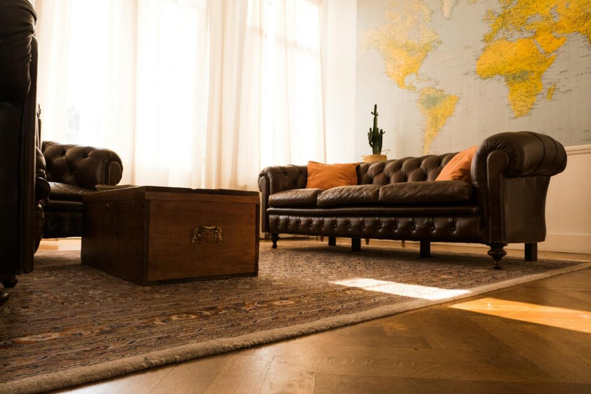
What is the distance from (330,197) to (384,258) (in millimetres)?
602

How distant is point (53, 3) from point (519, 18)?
4.32m

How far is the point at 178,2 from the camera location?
179 inches

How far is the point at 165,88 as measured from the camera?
4.43m

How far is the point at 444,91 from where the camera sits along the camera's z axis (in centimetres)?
460

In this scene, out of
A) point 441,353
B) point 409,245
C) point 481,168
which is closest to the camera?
point 441,353

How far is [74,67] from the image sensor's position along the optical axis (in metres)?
3.98

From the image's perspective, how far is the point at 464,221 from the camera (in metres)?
2.37

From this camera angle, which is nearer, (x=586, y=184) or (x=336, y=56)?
(x=586, y=184)

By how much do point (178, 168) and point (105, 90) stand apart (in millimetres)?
1025

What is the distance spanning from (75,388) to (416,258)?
249 cm

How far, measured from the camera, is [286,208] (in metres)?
3.49

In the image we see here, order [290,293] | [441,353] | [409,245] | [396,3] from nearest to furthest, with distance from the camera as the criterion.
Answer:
[441,353]
[290,293]
[409,245]
[396,3]

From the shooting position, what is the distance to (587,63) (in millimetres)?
3588

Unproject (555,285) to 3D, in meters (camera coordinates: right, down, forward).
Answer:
(1.07, 0.37, 1.74)

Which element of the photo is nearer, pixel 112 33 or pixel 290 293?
pixel 290 293

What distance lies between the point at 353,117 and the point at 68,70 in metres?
3.36

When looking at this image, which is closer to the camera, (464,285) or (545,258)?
(464,285)

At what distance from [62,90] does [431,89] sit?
375cm

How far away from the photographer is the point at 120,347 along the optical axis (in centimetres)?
84

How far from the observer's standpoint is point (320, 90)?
18.9 feet

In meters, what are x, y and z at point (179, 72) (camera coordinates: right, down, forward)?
(-1.24, -1.34, 4.54)

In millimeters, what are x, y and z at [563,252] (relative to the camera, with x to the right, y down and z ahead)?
(2301, 472, 3604)
